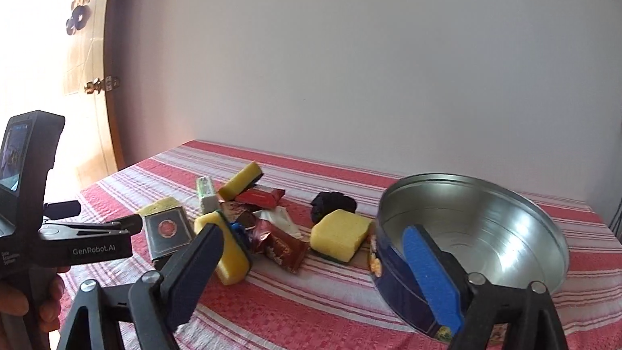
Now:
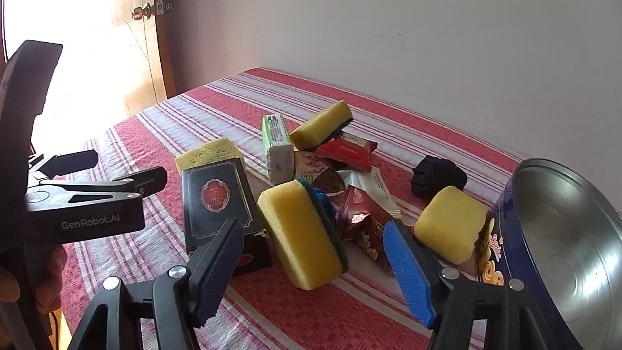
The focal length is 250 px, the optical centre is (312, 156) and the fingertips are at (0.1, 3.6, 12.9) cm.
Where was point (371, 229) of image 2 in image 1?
[274, 243]
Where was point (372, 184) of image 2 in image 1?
[278, 217]
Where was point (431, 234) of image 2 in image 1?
[320, 243]
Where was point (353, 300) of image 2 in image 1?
[267, 292]
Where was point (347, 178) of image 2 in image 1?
[259, 215]
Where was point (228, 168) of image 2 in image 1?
[175, 213]
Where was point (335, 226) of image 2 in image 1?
[247, 244]
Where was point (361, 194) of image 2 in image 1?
[266, 222]
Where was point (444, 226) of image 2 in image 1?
[330, 236]
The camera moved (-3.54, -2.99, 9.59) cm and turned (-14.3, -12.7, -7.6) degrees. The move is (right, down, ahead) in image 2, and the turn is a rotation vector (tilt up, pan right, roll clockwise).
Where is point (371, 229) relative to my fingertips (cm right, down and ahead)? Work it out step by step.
Match in image 1: (274, 243)
Lens distortion: small
With the camera's turn undone = (274, 243) rotated by (14.3, 12.7, 7.6) degrees = (324, 175)
Parallax in y = 175 − 229 = -54 px
Pixels from centre = 175 − 156 = 19 px
Depth = (focal length × move down − pixels from centre × move ahead) ÷ parallax = (250 × (-2.99) − 19 × 9.59) ÷ (-54) = (-747.5 − 182.21) ÷ (-54) = -929.71 ÷ (-54) = 17.2 cm
Right of the camera ≈ 4.3 cm
Down from the camera ≈ 5.3 cm
From the fingertips = (right, down, depth) − fingertips = (4.3, 5.3, 17.2) − (0.1, 3.6, 12.9) = (4.2, 1.7, 4.3) cm
Between the fingers? no
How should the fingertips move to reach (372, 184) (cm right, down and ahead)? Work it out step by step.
Match in image 1: (278, 217)
Lens distortion: too large to triangulate
Estimated depth ≈ 23.0 cm
Right of the camera ≈ 5.7 cm
Down from the camera ≈ 2.6 cm
From the fingertips = (right, down, depth) − fingertips = (5.7, 2.6, 23.0) − (0.1, 3.6, 12.9) = (5.6, -1.0, 10.1) cm
Between the fingers? no
